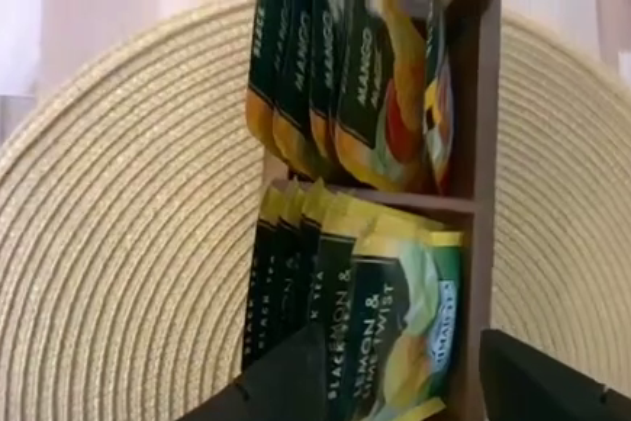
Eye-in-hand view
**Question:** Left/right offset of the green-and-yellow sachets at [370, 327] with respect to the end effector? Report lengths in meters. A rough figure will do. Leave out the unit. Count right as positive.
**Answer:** -0.01

